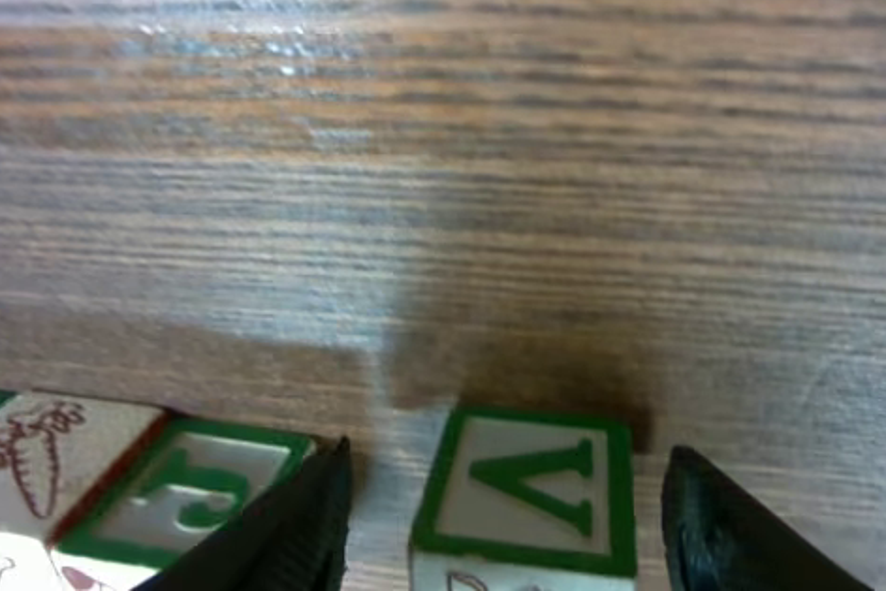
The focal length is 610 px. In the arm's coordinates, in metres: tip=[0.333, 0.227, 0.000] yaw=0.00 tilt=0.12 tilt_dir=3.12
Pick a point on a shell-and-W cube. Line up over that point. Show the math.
Shell-and-W cube: pixel (523, 526)
Where the gripper would land: (506, 474)
Gap right in the image ≈ 0.004 m
Gap up in the image ≈ 0.004 m
Image right, in the arm's axes = (cos(yaw), sin(yaw)) = (cos(0.00), sin(0.00)) = (1.000, 0.000)
Image up, in the arm's axes = (-sin(yaw), cos(yaw)) = (0.000, 1.000)
Move = gap right × image right + gap up × image up = 0.004 × (1.000, 0.000) + 0.004 × (0.000, 1.000) = (0.004, 0.004) m
Goal = tip + move = (0.333, 0.227) + (0.004, 0.004) = (0.337, 0.231) m
Distance to move = √(0.004² + 0.004²) = 0.006 m
Already lined up (within 0.02 m)? 0.006 < 0.02, so yes
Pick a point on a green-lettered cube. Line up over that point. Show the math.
Green-lettered cube: pixel (209, 465)
Where the gripper would land: (506, 474)
Gap right in the image ≈ -0.052 m
Gap up in the image ≈ -0.005 m
Image right, in the arm's axes = (cos(yaw), sin(yaw)) = (cos(0.00), sin(0.00)) = (1.000, 0.000)
Image up, in the arm's axes = (-sin(yaw), cos(yaw)) = (0.000, 1.000)
Move = gap right × image right + gap up × image up = -0.052 × (1.000, 0.000) + (-0.005) × (0.000, 1.000) = (-0.052, -0.005) m
Goal = tip + move = (0.333, 0.227) + (-0.052, -0.005) = (0.281, 0.222) m
Distance to move = √((-0.052)² + (-0.005)²) = 0.052 m
Already lined up (within 0.02 m)? 0.052 ≥ 0.02, so no
